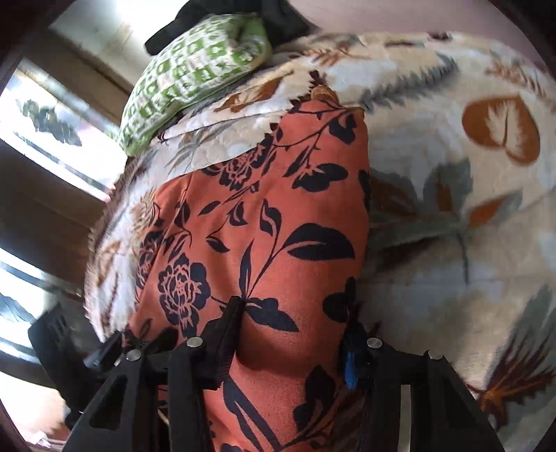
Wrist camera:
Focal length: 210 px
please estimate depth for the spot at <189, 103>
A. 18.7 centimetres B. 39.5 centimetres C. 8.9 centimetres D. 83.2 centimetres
B
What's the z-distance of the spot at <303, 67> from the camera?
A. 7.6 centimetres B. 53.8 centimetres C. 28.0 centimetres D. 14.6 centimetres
C
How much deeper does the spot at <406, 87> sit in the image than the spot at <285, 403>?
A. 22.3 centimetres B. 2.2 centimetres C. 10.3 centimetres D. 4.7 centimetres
C
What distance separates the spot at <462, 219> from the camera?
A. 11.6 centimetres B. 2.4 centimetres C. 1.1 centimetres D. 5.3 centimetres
A
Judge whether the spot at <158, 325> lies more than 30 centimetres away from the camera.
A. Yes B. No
B
